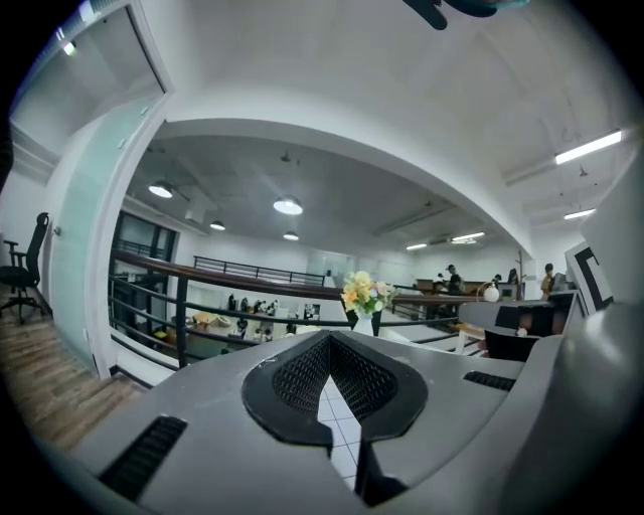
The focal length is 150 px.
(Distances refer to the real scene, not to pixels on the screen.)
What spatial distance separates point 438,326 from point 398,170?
341.5 cm

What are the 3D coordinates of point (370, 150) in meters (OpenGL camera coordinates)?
(0.371, 0.890, -1.098)

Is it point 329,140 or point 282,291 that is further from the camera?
point 329,140

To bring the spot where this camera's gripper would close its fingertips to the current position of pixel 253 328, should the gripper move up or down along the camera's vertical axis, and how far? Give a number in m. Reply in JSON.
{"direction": "down", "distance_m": 2.715}

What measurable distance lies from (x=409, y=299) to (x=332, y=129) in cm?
146.2

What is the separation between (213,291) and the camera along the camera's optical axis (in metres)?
5.132

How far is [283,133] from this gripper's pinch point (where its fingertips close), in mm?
1417

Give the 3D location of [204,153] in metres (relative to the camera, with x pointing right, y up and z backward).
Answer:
(-2.563, 2.185, -2.341)

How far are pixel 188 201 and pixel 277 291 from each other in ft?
14.011

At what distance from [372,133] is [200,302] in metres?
7.269

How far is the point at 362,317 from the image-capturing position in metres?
0.619

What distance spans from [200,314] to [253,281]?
668.6cm

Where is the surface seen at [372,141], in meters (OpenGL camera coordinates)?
(0.390, 0.971, -1.074)

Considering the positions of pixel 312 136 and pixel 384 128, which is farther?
pixel 384 128

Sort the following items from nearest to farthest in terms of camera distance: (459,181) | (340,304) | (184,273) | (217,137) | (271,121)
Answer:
1. (184,273)
2. (271,121)
3. (459,181)
4. (217,137)
5. (340,304)

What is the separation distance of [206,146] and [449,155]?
13.388ft

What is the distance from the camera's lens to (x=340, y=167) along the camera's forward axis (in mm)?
2888

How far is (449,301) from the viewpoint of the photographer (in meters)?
1.195

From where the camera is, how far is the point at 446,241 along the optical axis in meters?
4.805

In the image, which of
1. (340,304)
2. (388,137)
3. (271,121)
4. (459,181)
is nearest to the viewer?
(271,121)

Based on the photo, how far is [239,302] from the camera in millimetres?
5448

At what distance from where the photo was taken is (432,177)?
1.234 m

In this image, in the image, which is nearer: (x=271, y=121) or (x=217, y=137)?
(x=271, y=121)

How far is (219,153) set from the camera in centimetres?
241.4

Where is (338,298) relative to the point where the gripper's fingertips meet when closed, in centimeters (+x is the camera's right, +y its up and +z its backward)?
(7.1, -21.4, -84.6)

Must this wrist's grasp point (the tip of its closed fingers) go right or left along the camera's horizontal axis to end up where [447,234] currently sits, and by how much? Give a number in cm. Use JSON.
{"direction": "right", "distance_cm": 454.0}

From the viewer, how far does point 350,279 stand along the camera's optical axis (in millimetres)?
606
